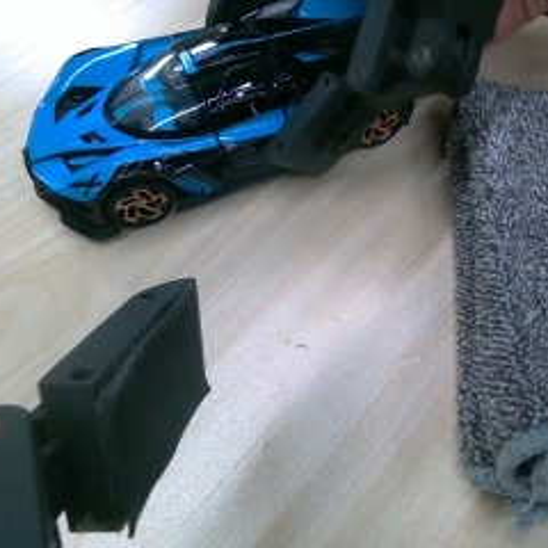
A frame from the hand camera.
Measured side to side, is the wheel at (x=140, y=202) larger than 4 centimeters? No
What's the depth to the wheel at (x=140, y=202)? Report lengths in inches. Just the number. 6.5
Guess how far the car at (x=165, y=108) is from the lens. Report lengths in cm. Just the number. 16.8
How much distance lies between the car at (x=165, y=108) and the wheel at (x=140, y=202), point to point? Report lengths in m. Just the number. 0.033
